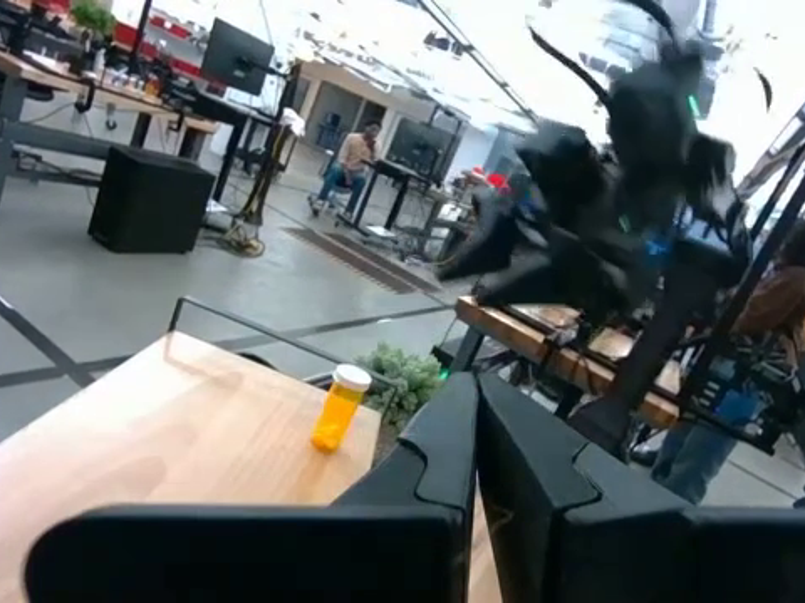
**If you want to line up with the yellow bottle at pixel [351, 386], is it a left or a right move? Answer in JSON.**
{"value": "left"}

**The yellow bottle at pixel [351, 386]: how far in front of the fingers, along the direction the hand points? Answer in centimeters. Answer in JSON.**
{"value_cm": 25.0}

